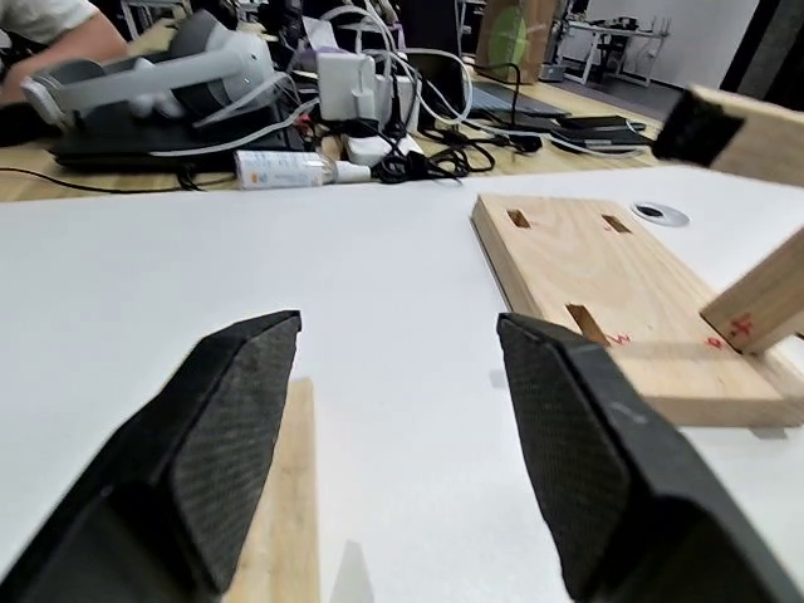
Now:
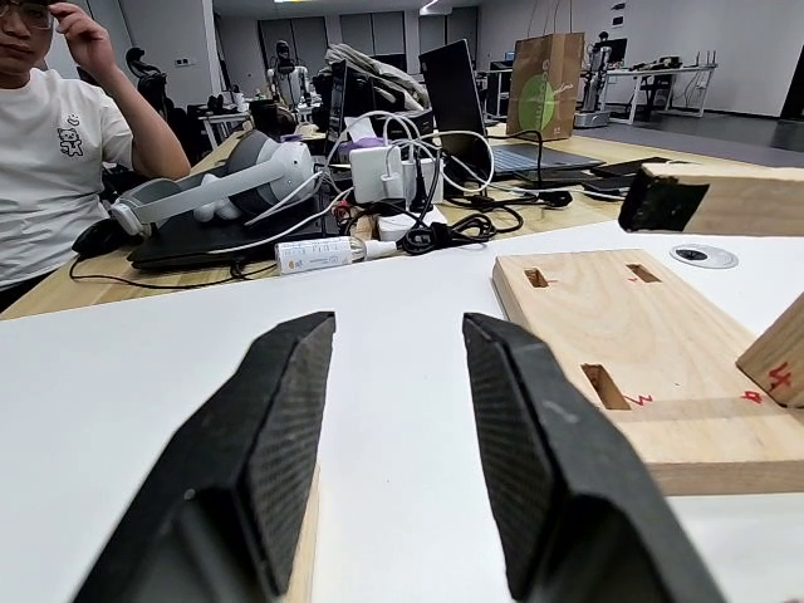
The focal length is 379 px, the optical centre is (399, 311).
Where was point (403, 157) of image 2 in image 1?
[378, 71]
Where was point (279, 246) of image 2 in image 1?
[239, 155]
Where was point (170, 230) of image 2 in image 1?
[98, 122]
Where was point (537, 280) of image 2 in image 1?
[518, 221]
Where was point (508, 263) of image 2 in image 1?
[490, 201]
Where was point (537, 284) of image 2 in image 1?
[519, 224]
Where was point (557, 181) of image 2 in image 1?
[526, 126]
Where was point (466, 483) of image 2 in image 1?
[459, 409]
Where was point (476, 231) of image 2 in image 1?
[452, 167]
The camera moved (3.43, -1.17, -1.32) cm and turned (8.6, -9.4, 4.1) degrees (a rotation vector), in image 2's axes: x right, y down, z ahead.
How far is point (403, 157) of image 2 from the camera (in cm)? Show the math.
Match in image 1: (378, 71)
Lens distortion: small
With the camera's turn undone = (378, 71) rotated by (-8.6, 9.4, -4.1) degrees = (426, 144)
Shift in x = 426 − 403 = 23 px
Pixels from centre = 426 − 399 = 27 px
Depth = (focal length × move right − pixels from centre × move ahead) ÷ shift = (379 × 3.43 − 27 × (-1.32)) ÷ 23 = (1299.97 − (-35.64)) ÷ 23 = 1335.61 ÷ 23 = 58.1 cm
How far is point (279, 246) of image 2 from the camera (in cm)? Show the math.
Match in image 1: (239, 155)
Lens distortion: small
With the camera's turn undone = (239, 155) rotated by (-8.6, 9.4, -4.1) degrees = (306, 233)
Shift in x = 306 − 279 = 27 px
Pixels from centre = 306 − 399 = -93 px
Depth = (focal length × move right − pixels from centre × move ahead) ÷ shift = (379 × 3.43 − (-93) × (-1.32)) ÷ 27 = (1299.97 − 122.76) ÷ 27 = 1177.21 ÷ 27 = 43.6 cm
